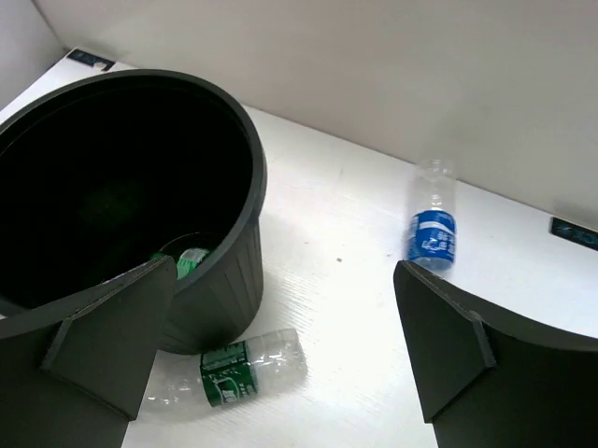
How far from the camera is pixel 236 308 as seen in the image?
0.393 m

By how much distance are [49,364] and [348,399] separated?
1.421 ft

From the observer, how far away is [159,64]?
69.9cm

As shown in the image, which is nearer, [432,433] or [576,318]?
[432,433]

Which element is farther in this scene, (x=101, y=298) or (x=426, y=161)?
(x=426, y=161)

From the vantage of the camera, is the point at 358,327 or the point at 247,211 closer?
the point at 247,211

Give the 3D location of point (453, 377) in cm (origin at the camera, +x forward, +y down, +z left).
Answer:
(9.4, 3.8, -4.0)

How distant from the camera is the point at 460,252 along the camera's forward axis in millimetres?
545

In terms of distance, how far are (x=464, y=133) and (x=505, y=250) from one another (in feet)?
0.612

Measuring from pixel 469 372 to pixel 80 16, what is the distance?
34.47 inches

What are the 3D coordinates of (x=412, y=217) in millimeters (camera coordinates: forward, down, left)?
(540, -17, -167)

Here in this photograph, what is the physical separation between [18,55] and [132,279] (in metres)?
0.904

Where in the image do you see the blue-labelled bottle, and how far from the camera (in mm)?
(432, 233), 493 mm

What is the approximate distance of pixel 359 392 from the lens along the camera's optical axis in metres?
0.456

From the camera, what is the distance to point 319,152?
64.1cm

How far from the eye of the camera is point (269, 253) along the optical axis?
550 mm

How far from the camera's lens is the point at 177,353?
45.5cm

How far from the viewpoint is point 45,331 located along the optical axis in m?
0.075

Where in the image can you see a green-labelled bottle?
[190, 260]
